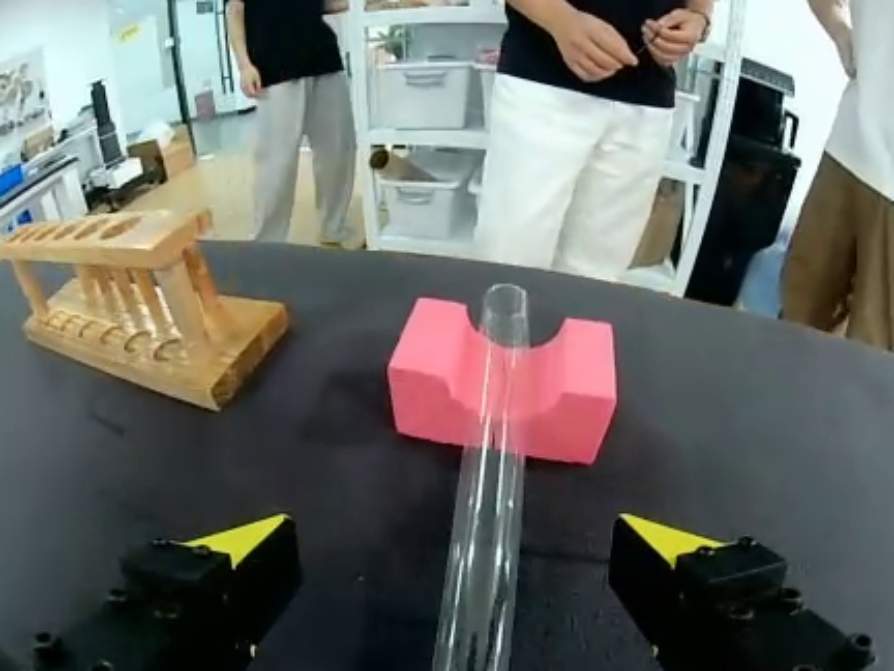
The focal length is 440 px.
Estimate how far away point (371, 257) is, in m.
0.28
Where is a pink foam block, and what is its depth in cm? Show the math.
Pixel: (559, 394)
Edge pixels: (390, 366), (615, 396)
Apparent size = √((615 − 390)² + (396 − 366)²) = 227 px
Physical size ≈ 7.8 cm
Depth = focal length × physical size / apparent size = 440 × 7.8 / 227 = 15.1 cm
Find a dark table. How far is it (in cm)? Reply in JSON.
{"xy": [824, 446], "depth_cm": 16.9}
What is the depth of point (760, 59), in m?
1.07
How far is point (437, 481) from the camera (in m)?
0.16
